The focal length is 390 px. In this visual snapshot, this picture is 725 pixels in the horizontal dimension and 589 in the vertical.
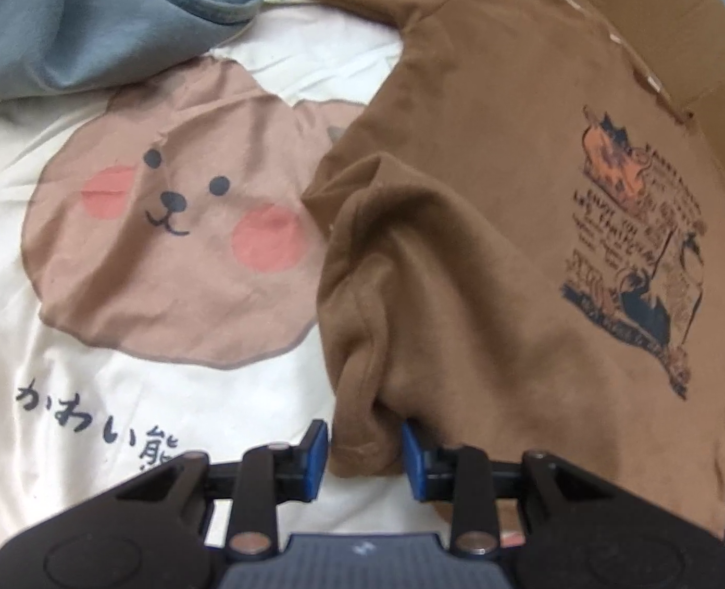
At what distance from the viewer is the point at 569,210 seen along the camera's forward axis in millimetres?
214

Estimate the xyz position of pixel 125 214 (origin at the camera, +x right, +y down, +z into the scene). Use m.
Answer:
(-0.108, -0.039, 0.148)

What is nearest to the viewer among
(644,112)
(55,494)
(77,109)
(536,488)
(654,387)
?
(536,488)

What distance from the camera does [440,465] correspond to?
0.091 metres

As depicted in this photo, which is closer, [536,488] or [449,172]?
[536,488]

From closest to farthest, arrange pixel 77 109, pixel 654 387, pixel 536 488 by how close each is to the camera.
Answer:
1. pixel 536 488
2. pixel 77 109
3. pixel 654 387

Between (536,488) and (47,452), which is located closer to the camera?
(536,488)

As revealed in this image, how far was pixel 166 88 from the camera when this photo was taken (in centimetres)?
17.8

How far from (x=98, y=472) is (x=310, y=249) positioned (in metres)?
0.149

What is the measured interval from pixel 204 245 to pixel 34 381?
106mm

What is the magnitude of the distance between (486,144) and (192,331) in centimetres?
18.6

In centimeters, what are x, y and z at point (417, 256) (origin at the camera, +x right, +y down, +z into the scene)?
(2.0, -1.4, 13.7)

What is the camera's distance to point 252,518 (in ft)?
0.196

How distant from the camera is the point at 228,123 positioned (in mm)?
172

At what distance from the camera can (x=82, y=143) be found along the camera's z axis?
15.3 centimetres

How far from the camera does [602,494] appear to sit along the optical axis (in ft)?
0.201

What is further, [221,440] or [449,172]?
[449,172]

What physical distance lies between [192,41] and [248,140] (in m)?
0.084

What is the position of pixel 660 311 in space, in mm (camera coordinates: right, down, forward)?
(230, 7, 230)

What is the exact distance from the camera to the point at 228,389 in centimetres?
16.0

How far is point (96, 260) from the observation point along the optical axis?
14.1 cm

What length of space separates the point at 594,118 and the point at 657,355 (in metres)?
0.192

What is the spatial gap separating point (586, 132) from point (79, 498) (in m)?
0.390
